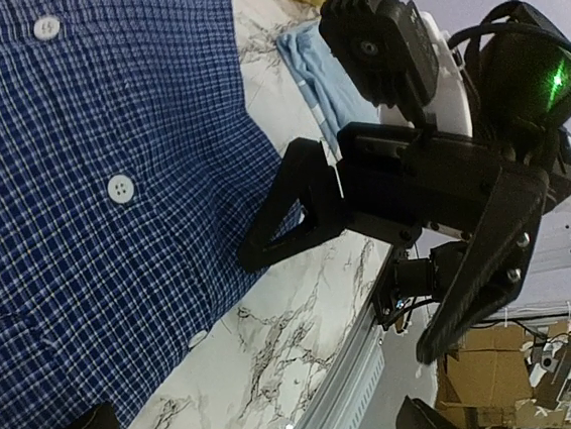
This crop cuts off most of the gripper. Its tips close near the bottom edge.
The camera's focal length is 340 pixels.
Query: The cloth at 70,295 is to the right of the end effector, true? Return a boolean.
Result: false
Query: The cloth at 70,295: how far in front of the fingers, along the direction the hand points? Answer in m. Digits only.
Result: 0.037
